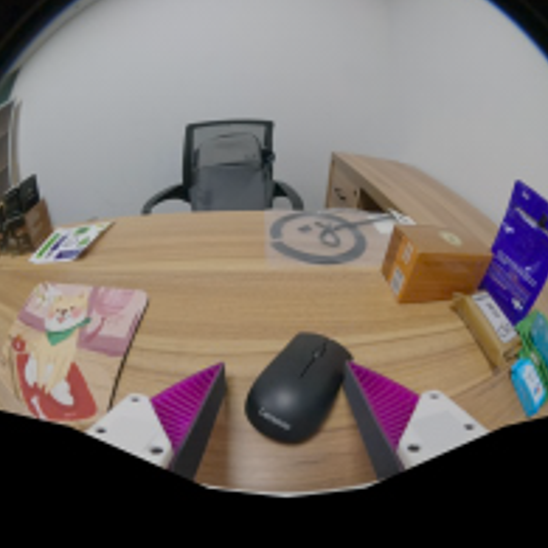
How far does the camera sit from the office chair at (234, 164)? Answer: 0.924 meters
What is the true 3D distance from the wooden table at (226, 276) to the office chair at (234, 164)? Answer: 0.772 meters
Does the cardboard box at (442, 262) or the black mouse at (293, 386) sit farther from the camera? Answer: the cardboard box
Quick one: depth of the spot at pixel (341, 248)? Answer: 0.361 meters
